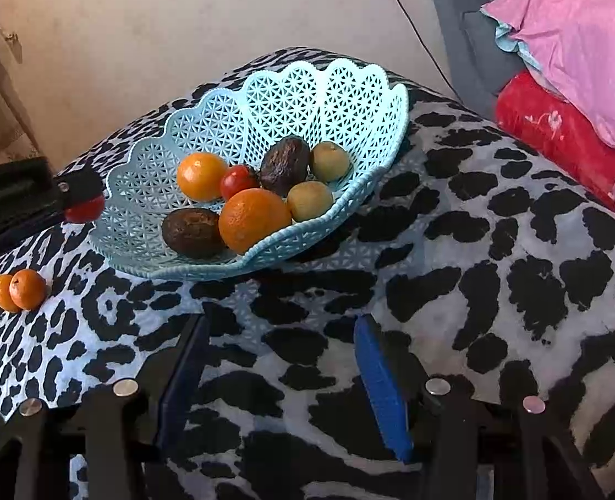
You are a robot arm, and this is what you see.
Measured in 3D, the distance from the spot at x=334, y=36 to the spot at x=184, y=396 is 127 centimetres.
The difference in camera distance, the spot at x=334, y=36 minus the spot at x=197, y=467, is 93 centimetres.
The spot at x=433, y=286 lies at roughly 15 centimetres from the camera.
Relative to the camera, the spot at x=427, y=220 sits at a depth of 18 centimetres.
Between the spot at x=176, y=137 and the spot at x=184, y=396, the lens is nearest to the spot at x=184, y=396.
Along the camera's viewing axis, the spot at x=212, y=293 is 19 centimetres out.
